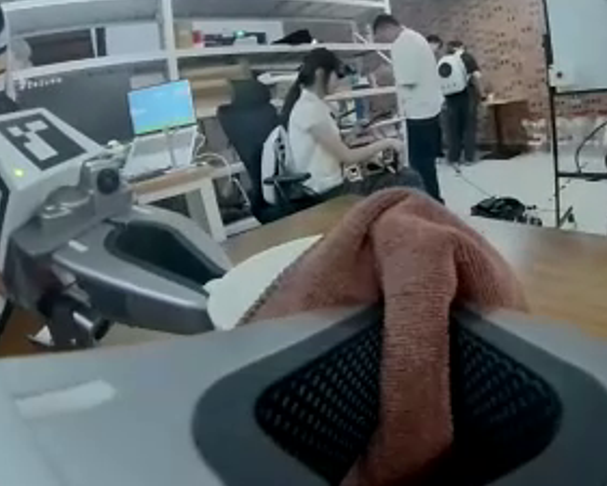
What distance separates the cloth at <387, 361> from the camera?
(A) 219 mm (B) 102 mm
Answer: (B)
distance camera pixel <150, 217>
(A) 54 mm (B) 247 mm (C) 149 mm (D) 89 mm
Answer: (B)
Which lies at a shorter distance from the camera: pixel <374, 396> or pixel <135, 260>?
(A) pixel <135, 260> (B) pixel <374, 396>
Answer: (B)
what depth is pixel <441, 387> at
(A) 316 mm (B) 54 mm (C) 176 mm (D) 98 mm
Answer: (D)
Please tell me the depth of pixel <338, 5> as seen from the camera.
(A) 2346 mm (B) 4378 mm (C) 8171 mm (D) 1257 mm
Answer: (A)
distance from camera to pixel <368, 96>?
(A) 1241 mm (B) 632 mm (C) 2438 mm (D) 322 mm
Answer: (C)
